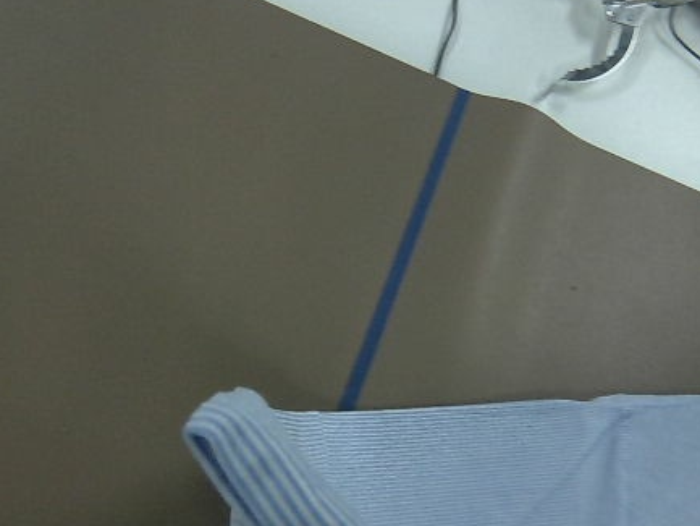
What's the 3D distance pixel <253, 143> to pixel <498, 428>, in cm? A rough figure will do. My estimate is 24 cm.
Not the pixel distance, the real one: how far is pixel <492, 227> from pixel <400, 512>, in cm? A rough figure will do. Roughly 20 cm in a straight line.
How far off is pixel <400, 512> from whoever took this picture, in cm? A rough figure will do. Its depth is about 44 cm.
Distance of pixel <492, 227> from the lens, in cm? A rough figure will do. Looks like 52 cm.
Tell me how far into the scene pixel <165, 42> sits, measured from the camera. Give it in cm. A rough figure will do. It's roughly 52 cm from the lens.
